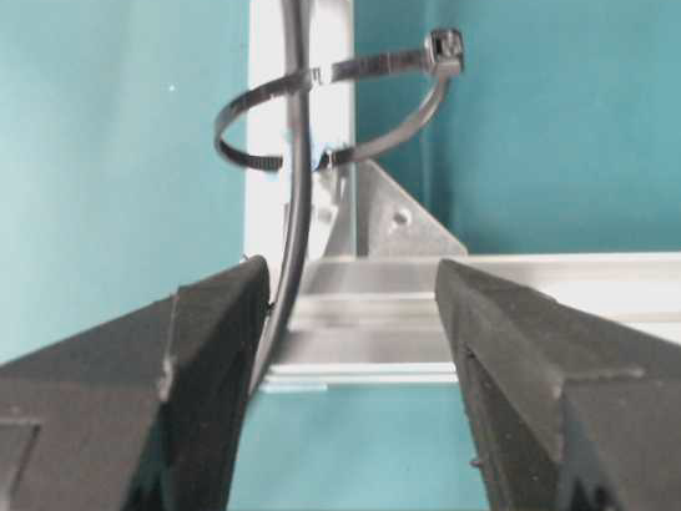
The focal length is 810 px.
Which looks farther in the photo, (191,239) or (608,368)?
(191,239)

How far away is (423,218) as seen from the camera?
218mm

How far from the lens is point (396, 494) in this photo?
0.22m

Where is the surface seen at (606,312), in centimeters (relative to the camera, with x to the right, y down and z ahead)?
(6.8, 1.4, 20.7)

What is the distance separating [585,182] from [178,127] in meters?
0.13

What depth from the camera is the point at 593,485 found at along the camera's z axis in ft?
0.24

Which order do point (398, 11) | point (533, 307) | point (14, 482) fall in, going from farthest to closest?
point (398, 11) → point (533, 307) → point (14, 482)

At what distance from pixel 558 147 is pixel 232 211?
0.10 meters

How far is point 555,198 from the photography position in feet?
0.80

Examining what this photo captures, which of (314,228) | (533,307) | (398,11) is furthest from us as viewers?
(398,11)

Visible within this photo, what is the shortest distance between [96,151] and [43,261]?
3.8cm

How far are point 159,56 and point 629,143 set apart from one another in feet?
0.50

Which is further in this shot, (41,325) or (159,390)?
(41,325)

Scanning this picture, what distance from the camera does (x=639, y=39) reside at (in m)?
0.26

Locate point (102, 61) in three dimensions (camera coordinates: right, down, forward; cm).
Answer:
(-7.8, -6.3, 26.4)

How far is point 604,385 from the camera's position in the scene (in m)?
0.08

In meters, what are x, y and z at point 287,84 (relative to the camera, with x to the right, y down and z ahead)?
(-0.011, -0.037, 0.173)

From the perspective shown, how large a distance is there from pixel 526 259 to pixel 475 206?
3.9cm

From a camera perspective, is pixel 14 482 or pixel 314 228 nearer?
pixel 14 482

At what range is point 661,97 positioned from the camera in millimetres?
253

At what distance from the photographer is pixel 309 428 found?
0.23 metres

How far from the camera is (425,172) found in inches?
9.77

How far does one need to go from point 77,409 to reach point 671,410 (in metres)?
0.06
